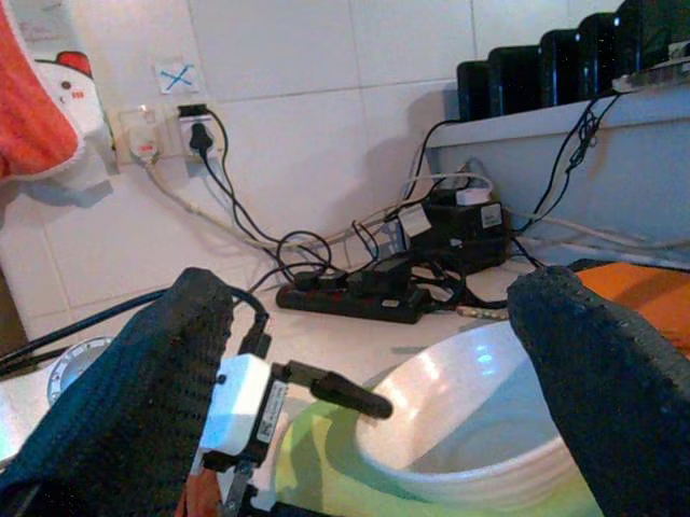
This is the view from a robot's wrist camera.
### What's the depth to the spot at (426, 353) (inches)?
About 13.5 in

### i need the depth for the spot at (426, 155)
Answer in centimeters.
About 87.6 cm

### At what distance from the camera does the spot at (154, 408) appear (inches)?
About 2.6 in

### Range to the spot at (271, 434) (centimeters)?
About 24.0 cm

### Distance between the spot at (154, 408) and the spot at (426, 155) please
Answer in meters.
About 0.864 m

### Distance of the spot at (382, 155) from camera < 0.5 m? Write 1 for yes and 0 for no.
0

